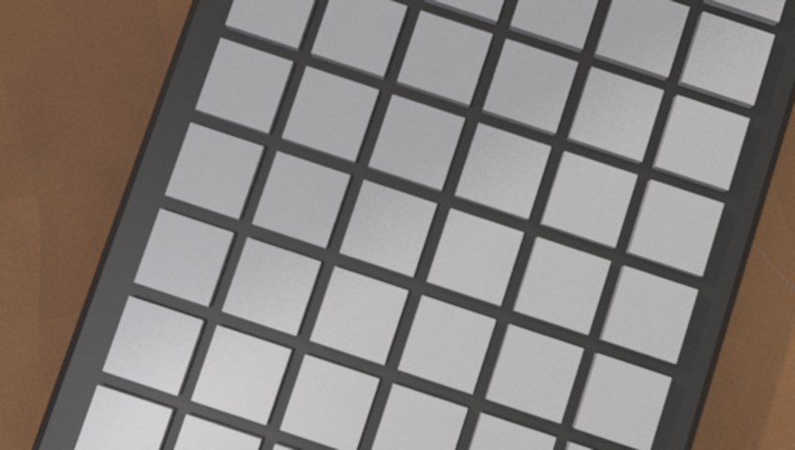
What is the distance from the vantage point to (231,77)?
9.29 inches

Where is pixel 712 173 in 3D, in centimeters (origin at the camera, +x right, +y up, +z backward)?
(6.6, 1.1, -23.6)

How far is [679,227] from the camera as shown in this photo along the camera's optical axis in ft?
0.771

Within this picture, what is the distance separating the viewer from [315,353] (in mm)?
234

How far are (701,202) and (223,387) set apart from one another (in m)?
0.106

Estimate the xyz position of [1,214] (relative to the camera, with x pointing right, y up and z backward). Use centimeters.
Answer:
(-8.7, 0.2, -24.9)

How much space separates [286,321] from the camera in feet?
0.758

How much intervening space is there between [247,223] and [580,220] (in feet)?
0.228

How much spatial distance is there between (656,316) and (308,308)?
0.236 feet

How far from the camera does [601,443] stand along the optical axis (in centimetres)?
23.3

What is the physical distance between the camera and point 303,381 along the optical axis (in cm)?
23.0

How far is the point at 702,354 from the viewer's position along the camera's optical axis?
0.773 feet

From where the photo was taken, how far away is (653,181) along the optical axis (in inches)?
9.29

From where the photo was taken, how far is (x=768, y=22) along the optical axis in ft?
0.795

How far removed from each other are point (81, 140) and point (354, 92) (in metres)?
0.064

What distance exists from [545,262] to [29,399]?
11.5 cm

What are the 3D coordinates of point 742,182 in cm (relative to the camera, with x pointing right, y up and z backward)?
(7.3, 0.9, -23.9)

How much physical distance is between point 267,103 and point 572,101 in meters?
0.065
